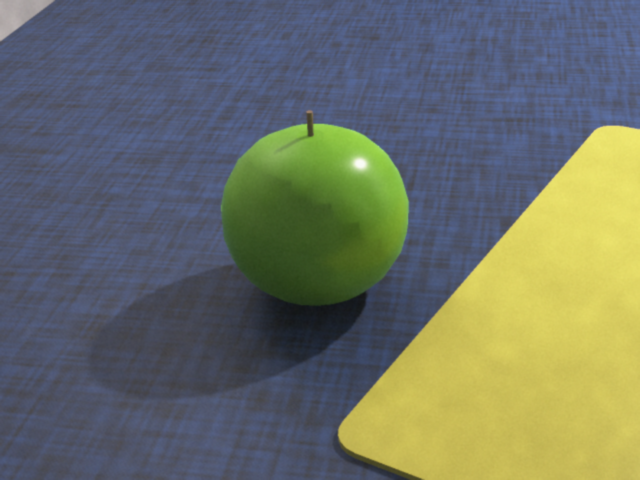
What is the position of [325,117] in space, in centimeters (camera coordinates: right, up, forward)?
(0.3, 7.2, 59.1)

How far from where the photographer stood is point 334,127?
41.1 cm

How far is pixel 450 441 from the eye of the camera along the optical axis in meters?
0.345

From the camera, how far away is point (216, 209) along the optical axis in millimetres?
500

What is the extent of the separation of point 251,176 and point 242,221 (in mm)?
18

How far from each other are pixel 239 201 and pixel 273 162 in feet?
0.067

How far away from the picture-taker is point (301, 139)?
0.398 meters

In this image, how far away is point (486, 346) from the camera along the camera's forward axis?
39.1cm

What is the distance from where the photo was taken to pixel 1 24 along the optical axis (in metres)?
0.735

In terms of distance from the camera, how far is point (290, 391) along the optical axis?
0.376 meters

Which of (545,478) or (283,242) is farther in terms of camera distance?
(283,242)

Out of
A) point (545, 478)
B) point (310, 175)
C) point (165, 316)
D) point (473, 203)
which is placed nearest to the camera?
point (545, 478)

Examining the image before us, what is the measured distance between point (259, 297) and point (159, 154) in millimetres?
159

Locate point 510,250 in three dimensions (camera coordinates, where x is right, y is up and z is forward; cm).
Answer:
(8.5, -0.5, 45.0)

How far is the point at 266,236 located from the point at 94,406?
90 mm

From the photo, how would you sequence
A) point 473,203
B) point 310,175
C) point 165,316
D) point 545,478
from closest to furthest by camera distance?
point 545,478 → point 310,175 → point 165,316 → point 473,203

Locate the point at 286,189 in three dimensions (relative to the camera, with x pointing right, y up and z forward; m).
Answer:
(-0.013, 0.019, 0.383)

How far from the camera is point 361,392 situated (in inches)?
14.71

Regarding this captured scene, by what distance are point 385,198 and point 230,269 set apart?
0.093 metres

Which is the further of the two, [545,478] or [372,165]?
[372,165]

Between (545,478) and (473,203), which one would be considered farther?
(473,203)

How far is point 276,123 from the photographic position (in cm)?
58.7

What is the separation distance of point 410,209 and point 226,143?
0.421ft
